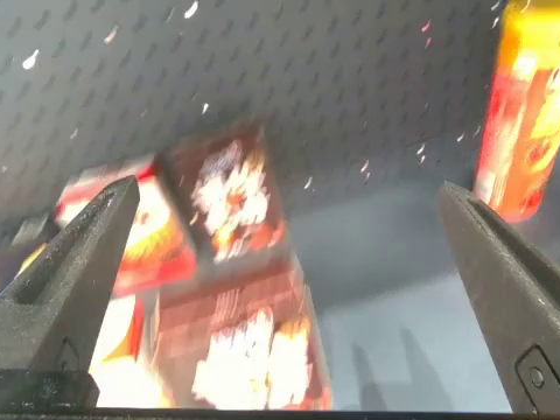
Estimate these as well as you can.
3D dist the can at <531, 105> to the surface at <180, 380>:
0.37 m
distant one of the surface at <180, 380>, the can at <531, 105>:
The can at <531, 105>
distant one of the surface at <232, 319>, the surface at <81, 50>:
The surface at <81, 50>
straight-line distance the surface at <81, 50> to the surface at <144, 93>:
0.06 m
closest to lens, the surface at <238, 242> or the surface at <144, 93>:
The surface at <144, 93>
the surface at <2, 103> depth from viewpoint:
0.34 m
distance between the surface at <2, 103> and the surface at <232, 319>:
0.31 m
